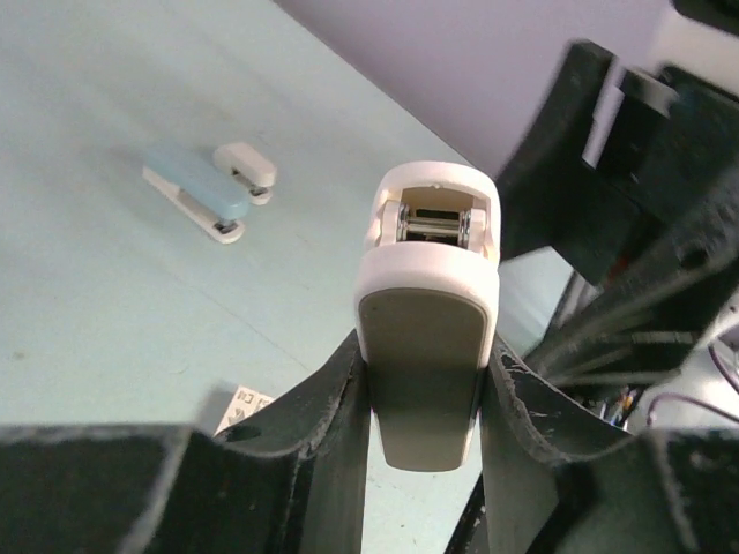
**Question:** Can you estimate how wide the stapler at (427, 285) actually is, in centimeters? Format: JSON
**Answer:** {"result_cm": 3}

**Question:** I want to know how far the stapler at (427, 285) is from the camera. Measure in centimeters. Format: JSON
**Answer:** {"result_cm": 9}

